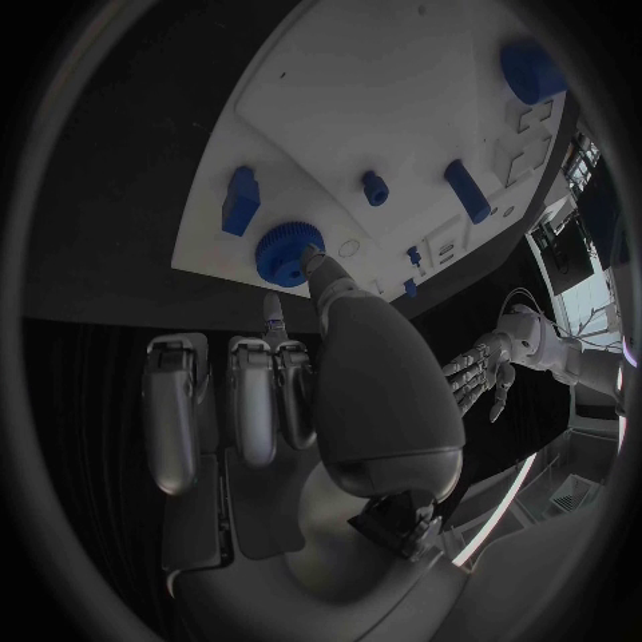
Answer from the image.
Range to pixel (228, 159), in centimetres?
7.4 cm or so.
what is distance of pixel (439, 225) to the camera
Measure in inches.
Its depth is about 7.0 in.
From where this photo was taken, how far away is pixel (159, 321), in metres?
It's 0.179 m away.
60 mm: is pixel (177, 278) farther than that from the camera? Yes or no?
Yes
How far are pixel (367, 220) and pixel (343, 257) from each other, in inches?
Around 2.4 in.
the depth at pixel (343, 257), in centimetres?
18.8 cm.
